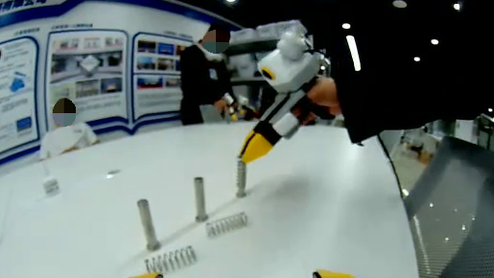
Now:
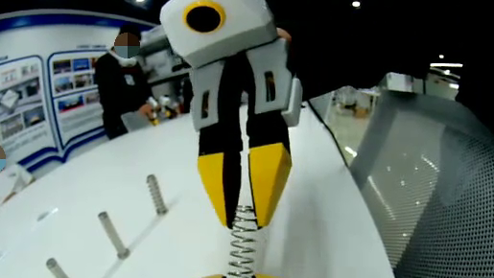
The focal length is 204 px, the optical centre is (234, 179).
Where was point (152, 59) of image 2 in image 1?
[236, 60]
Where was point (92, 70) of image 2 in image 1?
[176, 57]
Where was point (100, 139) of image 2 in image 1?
[172, 122]
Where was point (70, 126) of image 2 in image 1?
[145, 103]
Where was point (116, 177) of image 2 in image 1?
[194, 158]
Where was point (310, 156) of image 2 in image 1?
[371, 183]
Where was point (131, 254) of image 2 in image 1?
[208, 221]
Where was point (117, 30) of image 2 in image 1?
[206, 25]
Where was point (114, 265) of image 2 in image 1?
[191, 224]
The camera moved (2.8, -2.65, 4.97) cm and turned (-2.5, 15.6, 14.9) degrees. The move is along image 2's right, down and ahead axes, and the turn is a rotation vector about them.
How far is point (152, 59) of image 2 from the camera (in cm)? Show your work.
Same point in image 1: (236, 60)
Lens distortion: too large to triangulate
Depth ≈ 245.1 cm
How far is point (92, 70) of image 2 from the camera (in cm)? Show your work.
Same point in image 1: (176, 57)
Lens distortion: too large to triangulate
Depth ≈ 179.0 cm
